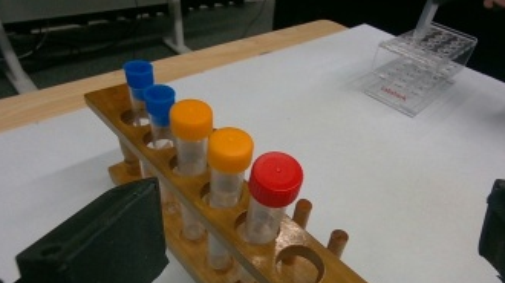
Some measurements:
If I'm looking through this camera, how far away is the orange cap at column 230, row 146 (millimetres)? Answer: 150 millimetres.
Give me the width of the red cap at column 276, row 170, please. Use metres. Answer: 0.02 metres.
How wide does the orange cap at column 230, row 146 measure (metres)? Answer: 0.02 metres.
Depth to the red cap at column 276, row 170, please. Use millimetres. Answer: 132 millimetres.
